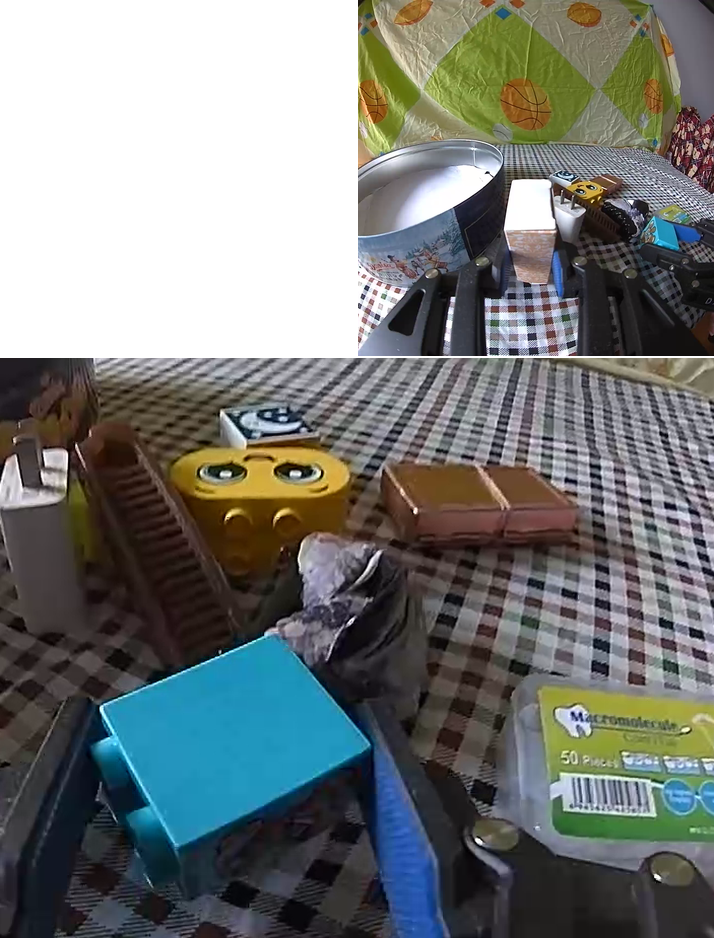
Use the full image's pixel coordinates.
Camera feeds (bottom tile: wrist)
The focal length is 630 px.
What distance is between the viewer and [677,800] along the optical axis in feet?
0.416

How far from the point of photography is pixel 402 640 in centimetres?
15.3

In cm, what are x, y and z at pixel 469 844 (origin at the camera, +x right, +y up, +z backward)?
(1.6, -2.7, -8.1)

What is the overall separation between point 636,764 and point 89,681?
144 mm

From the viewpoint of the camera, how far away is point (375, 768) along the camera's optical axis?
10.6 centimetres

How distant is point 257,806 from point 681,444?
38.8 cm

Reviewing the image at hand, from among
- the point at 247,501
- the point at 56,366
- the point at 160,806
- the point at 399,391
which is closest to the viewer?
the point at 160,806

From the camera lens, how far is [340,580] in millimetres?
164

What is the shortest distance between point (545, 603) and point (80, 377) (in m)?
0.235

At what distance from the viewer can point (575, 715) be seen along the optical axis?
14.4 centimetres

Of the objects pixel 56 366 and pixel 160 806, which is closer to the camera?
pixel 160 806

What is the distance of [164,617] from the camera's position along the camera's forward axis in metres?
0.164

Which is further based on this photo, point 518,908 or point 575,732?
point 575,732

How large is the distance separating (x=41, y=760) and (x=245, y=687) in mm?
38

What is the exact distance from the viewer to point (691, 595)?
0.769 ft

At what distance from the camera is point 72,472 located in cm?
18.4

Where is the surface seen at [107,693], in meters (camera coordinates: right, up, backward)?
(-0.069, -0.014, -0.165)
